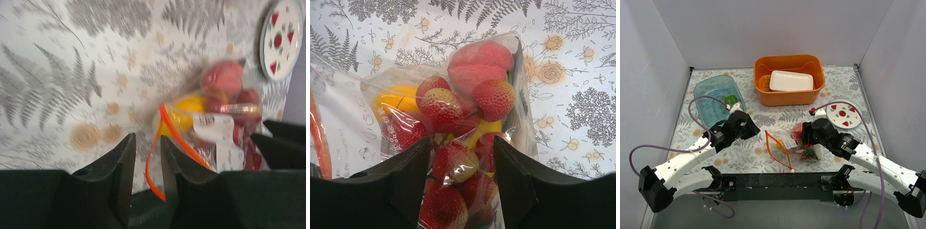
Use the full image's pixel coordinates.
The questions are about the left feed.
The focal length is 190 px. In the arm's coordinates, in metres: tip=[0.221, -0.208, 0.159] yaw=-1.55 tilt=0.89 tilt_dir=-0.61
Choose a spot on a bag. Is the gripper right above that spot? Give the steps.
Bag: pixel (210, 126)
Spot straight below the gripper: (90, 113)
Gap right in the image ≈ 0.099 m
Gap up in the image ≈ -0.008 m
Image right, in the arm's axes = (cos(yaw), sin(yaw)) = (cos(-1.55), sin(-1.55)) = (0.021, -1.000)
Image up, in the arm's axes = (-sin(yaw), cos(yaw)) = (1.000, 0.021)
Move = gap right × image right + gap up × image up = 0.099 × (0.021, -1.000) + (-0.008) × (1.000, 0.021) = (-0.006, -0.099) m
New position = tip + move = (0.221, -0.208) + (-0.006, -0.099) = (0.215, -0.307) m
Distance to move = √((-0.006)² + (-0.099)²) = 0.099 m
Lined up (within 0.02 m)? 0.099 ≥ 0.02, so no
